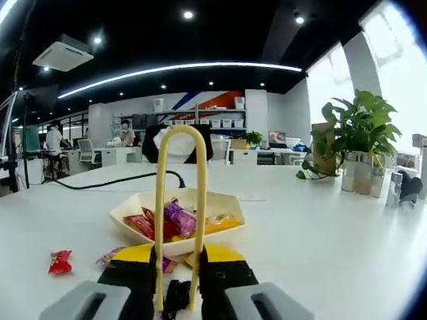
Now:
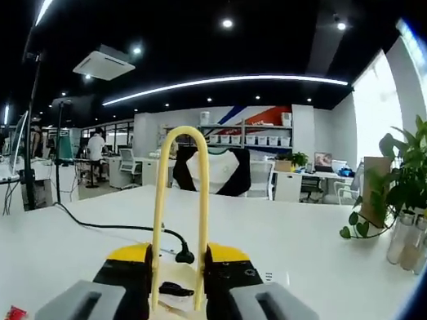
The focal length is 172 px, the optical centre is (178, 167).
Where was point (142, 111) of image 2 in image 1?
[97, 102]
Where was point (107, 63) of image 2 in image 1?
[67, 53]
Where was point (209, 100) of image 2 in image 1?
[163, 87]
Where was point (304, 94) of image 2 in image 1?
[258, 79]
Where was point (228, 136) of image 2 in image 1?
[182, 121]
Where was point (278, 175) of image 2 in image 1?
[234, 152]
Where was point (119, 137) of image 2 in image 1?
[74, 131]
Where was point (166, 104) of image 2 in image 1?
[121, 94]
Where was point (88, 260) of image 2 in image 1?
[103, 205]
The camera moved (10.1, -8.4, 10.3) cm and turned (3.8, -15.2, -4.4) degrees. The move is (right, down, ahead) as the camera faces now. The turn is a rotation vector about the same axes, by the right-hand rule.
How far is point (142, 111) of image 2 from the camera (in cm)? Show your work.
Match in image 1: (97, 102)
Lens distortion: too large to triangulate
Estimated depth ≈ 561.8 cm
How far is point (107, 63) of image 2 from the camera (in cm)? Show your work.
Match in image 1: (67, 53)
Lens distortion: too large to triangulate
Estimated depth ≈ 238.0 cm
